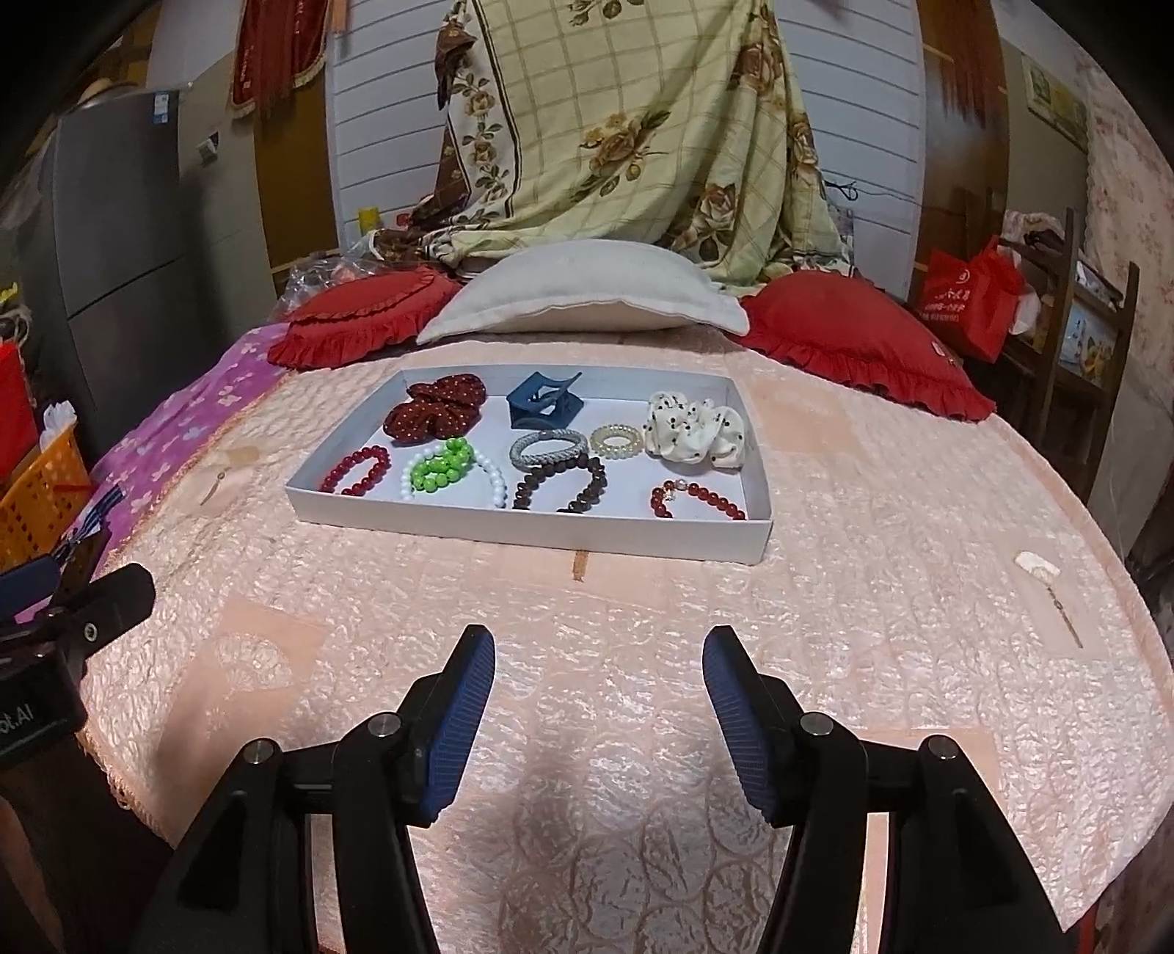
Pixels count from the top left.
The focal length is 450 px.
In camera terms, the target is the white tray at column 529, row 530: what left/right, up/down and forward/back move should the white dotted scrunchie at column 695, row 431 make to get there?
a) 0.112 meters right, then 0.070 meters down, then 0.042 meters back
b) 0.112 meters left, then 0.070 meters up, then 0.042 meters back
c) 0.112 meters right, then 0.070 meters up, then 0.042 meters back
d) 0.112 meters left, then 0.070 meters down, then 0.042 meters back

d) 0.112 meters left, then 0.070 meters down, then 0.042 meters back

width of the white dotted scrunchie at column 695, row 431 more than 0.1 meters?
a) Yes
b) No

b) No

Direction check: does moving the white dotted scrunchie at column 695, row 431 to the dark red dotted scrunchie at column 437, row 415 mean going left or right in the image?
a) right
b) left

b) left

